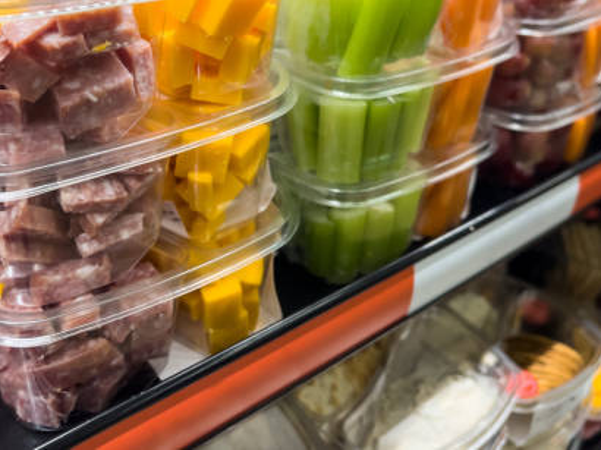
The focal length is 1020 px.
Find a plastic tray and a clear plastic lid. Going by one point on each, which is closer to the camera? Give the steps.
Plastic tray: at (380, 208), depth ≈ 55.1 cm
Clear plastic lid: at (84, 308), depth ≈ 43.6 cm
Comparison: 43.6 < 55.1
Closer: clear plastic lid
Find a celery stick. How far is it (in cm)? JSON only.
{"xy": [377, 24], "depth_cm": 51.0}
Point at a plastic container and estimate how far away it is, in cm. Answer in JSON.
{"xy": [74, 327], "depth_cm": 43.4}
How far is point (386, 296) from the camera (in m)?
0.549
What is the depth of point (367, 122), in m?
0.533
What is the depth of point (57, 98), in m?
0.405
